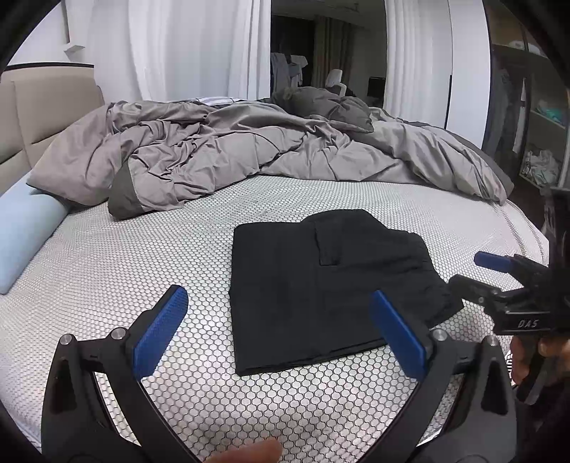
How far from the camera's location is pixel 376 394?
20.8cm

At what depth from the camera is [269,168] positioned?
76.6 cm

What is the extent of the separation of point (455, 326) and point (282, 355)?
12.48 inches

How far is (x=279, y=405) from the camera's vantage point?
0.205 meters

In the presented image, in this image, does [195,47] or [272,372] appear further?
[195,47]

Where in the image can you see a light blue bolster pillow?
(25, 227)

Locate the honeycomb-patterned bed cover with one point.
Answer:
[143, 257]

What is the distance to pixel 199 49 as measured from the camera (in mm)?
1183

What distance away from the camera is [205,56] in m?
1.248

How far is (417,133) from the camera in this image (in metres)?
0.674

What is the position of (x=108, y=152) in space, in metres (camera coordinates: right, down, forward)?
(-0.615, -0.264, 0.575)

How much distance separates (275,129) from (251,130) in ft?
0.287

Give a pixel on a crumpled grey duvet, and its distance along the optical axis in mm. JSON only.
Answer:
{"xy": [249, 153], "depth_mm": 727}

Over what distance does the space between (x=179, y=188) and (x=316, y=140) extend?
51.5cm

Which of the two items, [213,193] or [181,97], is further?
[181,97]

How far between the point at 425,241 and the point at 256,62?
5.497 ft

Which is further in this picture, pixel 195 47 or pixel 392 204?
pixel 195 47

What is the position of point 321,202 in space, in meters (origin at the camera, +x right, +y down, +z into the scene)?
(0.122, -0.074, 0.644)

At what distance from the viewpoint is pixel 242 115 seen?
757 mm

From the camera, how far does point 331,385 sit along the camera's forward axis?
22.7 cm
